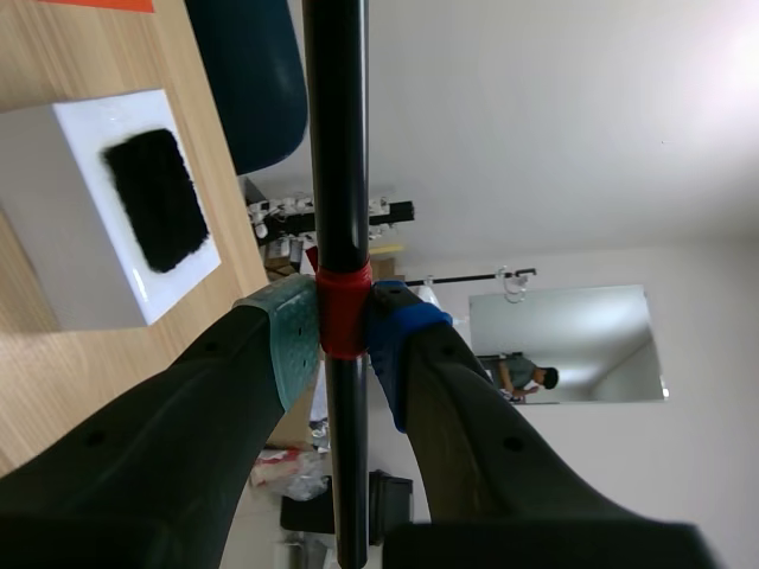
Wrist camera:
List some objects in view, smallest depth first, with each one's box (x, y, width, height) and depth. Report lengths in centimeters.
- white box: [0, 90, 219, 240], 29.5 cm
- dark blue chair: [185, 0, 122, 175], 60.3 cm
- black trash bin: [280, 471, 133, 74], 218.2 cm
- clear plastic bag: [251, 449, 76, 52], 223.9 cm
- wall mirror: [470, 286, 199, 118], 280.5 cm

